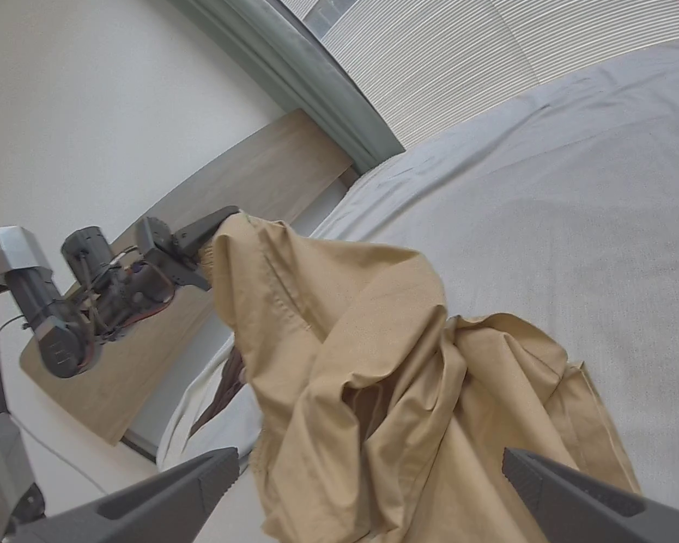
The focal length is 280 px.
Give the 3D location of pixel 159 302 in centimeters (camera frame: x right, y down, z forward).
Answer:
(-19.5, 2.8, 27.8)

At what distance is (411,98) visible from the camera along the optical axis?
1125 mm

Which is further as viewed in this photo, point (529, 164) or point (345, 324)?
point (529, 164)

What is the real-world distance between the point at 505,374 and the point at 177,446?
75.3 centimetres

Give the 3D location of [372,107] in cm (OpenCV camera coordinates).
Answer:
(14.1, -78.2, 125.3)

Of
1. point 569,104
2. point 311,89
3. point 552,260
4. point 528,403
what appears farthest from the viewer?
point 311,89

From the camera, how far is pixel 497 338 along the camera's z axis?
0.158 meters

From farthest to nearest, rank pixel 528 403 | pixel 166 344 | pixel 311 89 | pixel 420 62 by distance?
pixel 311 89, pixel 420 62, pixel 166 344, pixel 528 403

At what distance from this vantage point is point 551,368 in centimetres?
13.8

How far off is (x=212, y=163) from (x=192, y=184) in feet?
0.413

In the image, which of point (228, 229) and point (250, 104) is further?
point (250, 104)

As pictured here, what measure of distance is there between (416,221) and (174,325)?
765mm

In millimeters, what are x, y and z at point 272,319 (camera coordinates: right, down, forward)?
(-59, 41, 241)

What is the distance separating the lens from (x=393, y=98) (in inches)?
46.01

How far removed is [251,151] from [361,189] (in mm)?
477

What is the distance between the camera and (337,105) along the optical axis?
1.190 meters

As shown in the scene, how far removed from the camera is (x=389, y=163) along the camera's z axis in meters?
1.199

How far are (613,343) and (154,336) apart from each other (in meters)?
0.997

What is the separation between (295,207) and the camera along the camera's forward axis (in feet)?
3.809

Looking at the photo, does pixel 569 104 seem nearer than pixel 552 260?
No

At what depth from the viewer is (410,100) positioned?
1135 mm

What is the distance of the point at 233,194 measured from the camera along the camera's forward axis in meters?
1.034

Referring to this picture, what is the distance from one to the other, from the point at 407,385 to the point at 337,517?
0.094m
